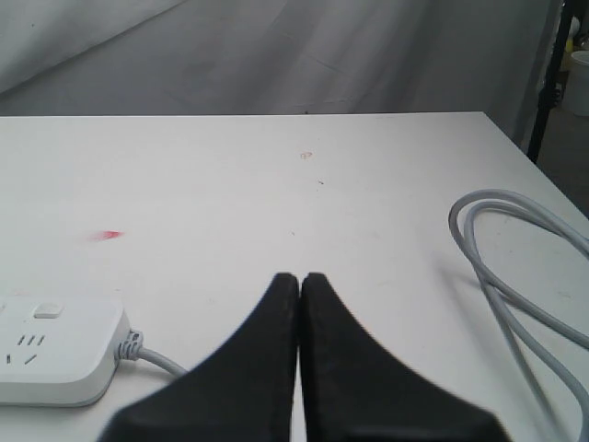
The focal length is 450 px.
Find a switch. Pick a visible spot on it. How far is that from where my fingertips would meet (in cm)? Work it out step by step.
Where the fingertips would meet: at (299, 330), depth ≈ 12.0 cm
Switch: at (48, 310), depth ≈ 31.5 cm
Ahead = object depth - fingertip depth = 31.5 - 12.0 = 19.5 cm
Right of the fingertips ≈ -17.0 cm
Down from the fingertips ≈ 4.0 cm
Straight-line distance = √(ahead² + right² + down²) = √(19.5² + (-17.0)² + 4.0²) = 26.2 cm
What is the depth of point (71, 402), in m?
0.284
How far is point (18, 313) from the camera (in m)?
0.313
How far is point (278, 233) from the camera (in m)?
0.437
